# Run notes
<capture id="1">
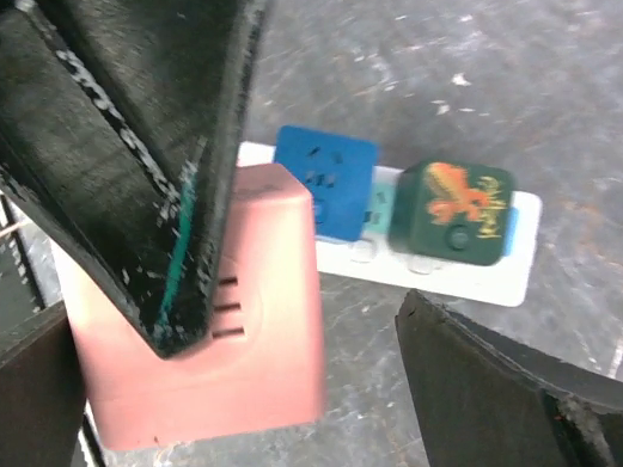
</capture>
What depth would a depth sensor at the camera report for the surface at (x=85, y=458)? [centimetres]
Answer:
From the lens, the surface at (x=85, y=458) is about 37.2 centimetres away.
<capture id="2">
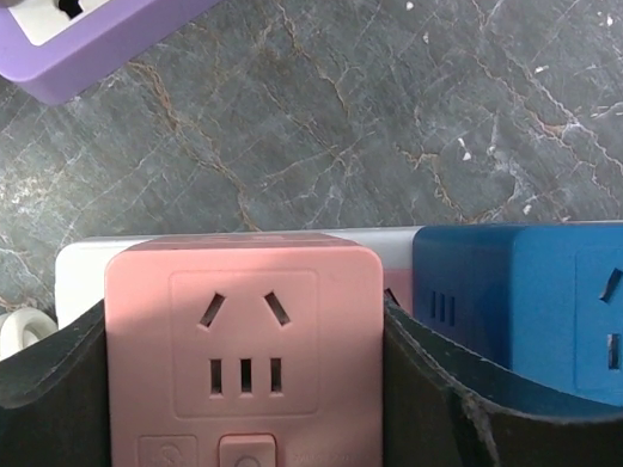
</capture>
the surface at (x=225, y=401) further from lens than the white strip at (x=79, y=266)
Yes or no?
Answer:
No
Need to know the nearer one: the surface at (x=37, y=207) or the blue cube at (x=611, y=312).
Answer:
From the camera's viewpoint, the closer of the surface at (x=37, y=207) and the blue cube at (x=611, y=312) is the blue cube at (x=611, y=312).
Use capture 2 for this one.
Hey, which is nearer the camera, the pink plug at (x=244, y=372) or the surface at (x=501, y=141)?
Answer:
Of the pink plug at (x=244, y=372) and the surface at (x=501, y=141), the one in front from the camera's view is the pink plug at (x=244, y=372).
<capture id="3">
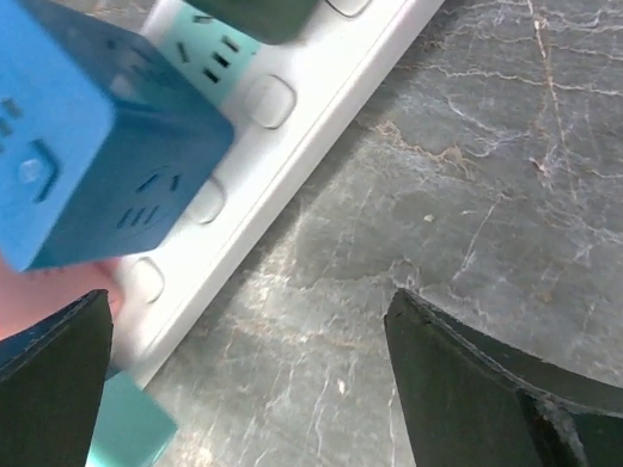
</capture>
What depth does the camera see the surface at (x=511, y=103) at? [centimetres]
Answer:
Seen from the camera, the surface at (x=511, y=103) lies at a depth of 17.4 centimetres.
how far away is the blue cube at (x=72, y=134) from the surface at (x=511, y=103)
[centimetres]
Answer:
The surface at (x=511, y=103) and the blue cube at (x=72, y=134) are 13.4 centimetres apart.
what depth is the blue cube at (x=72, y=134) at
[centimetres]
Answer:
The camera sees the blue cube at (x=72, y=134) at a depth of 12.4 centimetres.
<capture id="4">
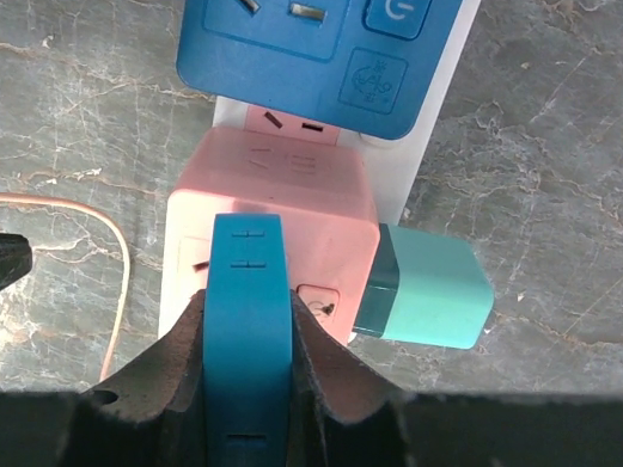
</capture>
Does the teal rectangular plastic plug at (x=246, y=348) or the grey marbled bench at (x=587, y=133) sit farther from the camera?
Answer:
Between the grey marbled bench at (x=587, y=133) and the teal rectangular plastic plug at (x=246, y=348), the one that lies farther from the camera is the grey marbled bench.
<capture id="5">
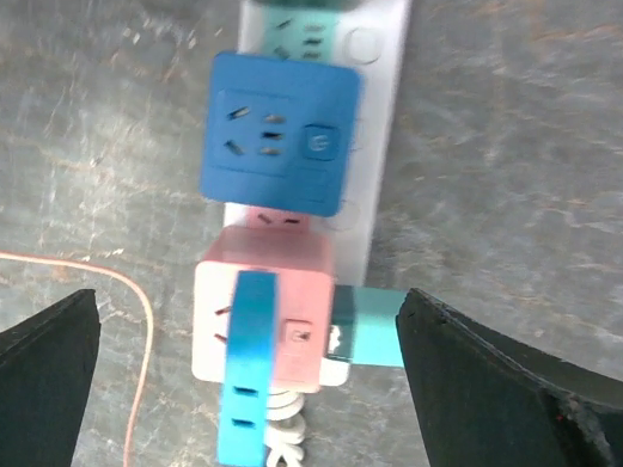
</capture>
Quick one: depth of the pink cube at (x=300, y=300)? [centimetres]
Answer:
Along the camera's viewing axis, the pink cube at (x=300, y=300) is 22.3 centimetres out.
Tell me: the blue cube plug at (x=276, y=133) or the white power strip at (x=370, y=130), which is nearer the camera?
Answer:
Between the white power strip at (x=370, y=130) and the blue cube plug at (x=276, y=133), the nearer to the camera turns out to be the blue cube plug.
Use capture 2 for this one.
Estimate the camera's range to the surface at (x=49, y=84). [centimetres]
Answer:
The photo places the surface at (x=49, y=84) at a depth of 16.4 centimetres.
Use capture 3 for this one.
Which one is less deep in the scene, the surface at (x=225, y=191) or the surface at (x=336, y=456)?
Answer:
In the depth comparison of the surface at (x=225, y=191) and the surface at (x=336, y=456), the closer one is the surface at (x=225, y=191).
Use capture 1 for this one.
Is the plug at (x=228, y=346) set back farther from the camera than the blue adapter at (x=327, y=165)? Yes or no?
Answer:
No
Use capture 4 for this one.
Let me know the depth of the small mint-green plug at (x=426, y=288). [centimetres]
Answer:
The distance from the camera to the small mint-green plug at (x=426, y=288) is 16.7 centimetres.
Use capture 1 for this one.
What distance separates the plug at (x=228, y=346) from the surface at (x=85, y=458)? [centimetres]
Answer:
The plug at (x=228, y=346) and the surface at (x=85, y=458) are 32.7 centimetres apart.
